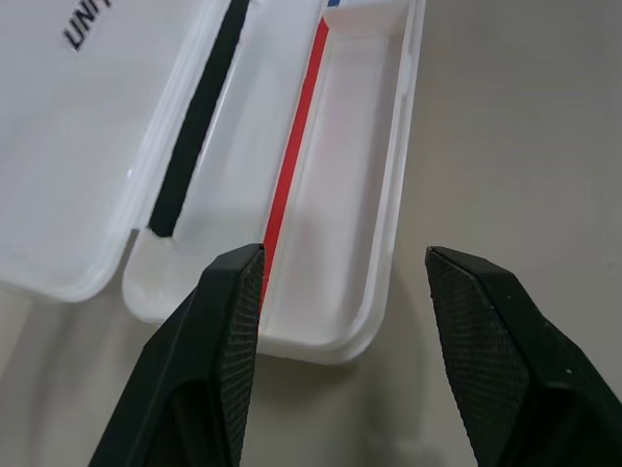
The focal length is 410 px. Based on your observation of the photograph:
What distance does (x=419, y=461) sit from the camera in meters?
0.120

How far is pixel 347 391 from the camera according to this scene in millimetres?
133

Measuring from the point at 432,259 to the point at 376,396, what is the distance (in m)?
0.056

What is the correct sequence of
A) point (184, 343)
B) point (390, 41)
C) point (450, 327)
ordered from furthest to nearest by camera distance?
point (390, 41), point (450, 327), point (184, 343)

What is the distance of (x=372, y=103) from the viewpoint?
17.8cm

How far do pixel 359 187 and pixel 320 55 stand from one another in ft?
0.240

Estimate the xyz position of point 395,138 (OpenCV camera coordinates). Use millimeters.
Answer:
(30, -34, 148)

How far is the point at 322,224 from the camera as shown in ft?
0.538

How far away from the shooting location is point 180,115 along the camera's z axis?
167 mm

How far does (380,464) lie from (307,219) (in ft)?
0.297

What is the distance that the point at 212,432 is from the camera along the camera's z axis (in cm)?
6.4

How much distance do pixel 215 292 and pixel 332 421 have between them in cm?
8.2

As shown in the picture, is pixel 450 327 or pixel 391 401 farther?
pixel 391 401

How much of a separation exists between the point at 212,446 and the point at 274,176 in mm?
125

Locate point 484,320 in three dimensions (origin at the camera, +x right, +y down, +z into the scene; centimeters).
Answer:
(3.0, 1.5, 6.9)

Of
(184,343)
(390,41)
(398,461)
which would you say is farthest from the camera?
(390,41)

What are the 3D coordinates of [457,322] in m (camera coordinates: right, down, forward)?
(0.030, 0.018, 0.082)

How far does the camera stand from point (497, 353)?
6.6 cm

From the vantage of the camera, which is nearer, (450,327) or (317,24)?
(450,327)

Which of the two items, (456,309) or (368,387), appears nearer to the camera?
(456,309)

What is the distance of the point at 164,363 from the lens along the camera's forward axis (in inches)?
2.44

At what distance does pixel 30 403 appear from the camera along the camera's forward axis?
0.199m

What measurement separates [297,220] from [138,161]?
0.214 ft
